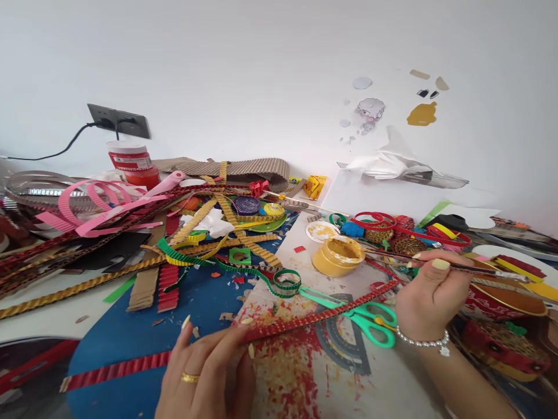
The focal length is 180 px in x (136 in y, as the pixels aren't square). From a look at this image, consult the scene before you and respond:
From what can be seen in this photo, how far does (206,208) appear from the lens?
0.312 meters

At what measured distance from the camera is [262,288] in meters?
0.247

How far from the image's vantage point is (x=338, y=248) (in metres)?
0.305

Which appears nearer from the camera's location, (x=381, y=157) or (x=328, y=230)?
(x=381, y=157)

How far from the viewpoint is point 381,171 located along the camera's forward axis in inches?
12.49

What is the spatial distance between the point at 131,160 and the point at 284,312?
417 millimetres

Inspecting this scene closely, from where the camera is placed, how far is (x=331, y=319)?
0.224 meters

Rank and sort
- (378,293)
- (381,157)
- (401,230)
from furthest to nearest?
(401,230) > (381,157) > (378,293)

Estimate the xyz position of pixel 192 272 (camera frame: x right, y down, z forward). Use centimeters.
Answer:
(-11.8, 11.5, 26.6)

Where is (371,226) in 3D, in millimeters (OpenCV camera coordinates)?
(172, 41, 332)

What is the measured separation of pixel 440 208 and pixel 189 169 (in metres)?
0.672

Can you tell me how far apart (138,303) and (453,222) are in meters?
0.573

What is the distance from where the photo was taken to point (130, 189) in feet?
1.121

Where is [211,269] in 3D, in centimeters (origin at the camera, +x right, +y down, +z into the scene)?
(-9.5, 11.3, 27.2)

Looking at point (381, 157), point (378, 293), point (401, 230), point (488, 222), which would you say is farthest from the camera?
point (488, 222)

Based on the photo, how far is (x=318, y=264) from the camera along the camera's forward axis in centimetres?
28.6

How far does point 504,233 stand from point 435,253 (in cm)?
57.0

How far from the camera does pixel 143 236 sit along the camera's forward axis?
285 millimetres

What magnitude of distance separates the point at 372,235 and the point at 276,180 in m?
0.339

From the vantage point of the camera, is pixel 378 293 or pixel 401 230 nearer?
pixel 378 293

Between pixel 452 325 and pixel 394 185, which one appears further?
pixel 394 185

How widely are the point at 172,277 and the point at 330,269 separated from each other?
0.220 m

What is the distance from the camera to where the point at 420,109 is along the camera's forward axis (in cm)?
42.2
